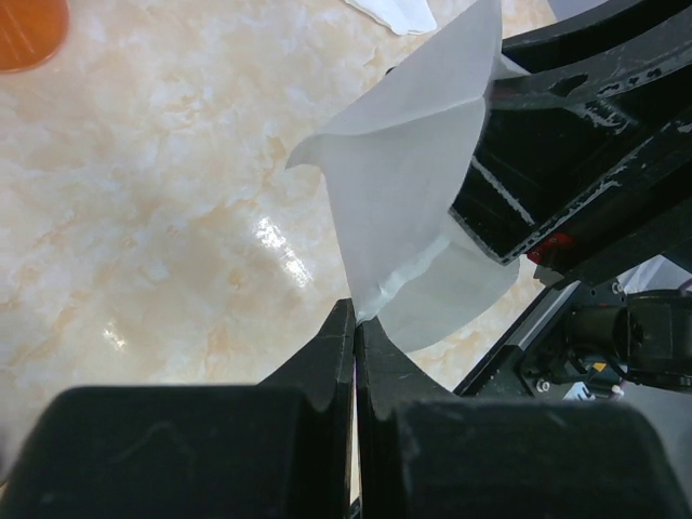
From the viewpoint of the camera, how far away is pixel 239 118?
1.106ft

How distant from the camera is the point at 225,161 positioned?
32.9 centimetres

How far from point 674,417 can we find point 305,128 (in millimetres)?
605

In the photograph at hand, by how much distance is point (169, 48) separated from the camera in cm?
31.7

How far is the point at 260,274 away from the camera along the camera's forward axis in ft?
1.094

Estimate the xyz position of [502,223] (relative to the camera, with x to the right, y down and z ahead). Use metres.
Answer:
(0.055, -0.013, 0.153)

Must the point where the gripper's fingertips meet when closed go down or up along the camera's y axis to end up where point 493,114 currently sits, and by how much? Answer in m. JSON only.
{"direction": "up", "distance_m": 0.064}

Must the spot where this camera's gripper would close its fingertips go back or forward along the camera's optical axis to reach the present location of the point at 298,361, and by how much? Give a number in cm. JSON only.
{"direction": "back", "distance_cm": 5.7}

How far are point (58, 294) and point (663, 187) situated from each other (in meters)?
0.321

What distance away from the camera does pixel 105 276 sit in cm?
28.6

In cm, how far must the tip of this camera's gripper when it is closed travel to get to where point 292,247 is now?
20.7

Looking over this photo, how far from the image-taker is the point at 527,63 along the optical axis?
140 millimetres

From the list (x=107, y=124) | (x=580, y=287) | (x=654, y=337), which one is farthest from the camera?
(x=580, y=287)

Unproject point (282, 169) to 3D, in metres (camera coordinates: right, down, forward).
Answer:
(-0.057, -0.075, 0.350)

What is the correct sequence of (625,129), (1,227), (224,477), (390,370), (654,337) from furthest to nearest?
(654,337), (1,227), (625,129), (390,370), (224,477)

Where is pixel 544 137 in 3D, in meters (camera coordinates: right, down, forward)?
(0.059, -0.037, 0.128)

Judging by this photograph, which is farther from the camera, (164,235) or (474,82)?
(164,235)

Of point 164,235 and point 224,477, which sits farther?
point 164,235

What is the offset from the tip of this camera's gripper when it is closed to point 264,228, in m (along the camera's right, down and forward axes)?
(-0.071, -0.044, 0.189)

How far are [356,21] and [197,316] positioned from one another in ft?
0.996

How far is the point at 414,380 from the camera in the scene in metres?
0.082

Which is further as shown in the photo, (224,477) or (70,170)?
(70,170)

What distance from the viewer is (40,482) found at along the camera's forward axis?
0.030m

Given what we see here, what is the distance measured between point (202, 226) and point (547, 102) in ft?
0.863

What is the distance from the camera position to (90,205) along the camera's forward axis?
285 millimetres

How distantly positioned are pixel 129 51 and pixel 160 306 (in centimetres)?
18.7

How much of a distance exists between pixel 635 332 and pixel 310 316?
0.991 feet
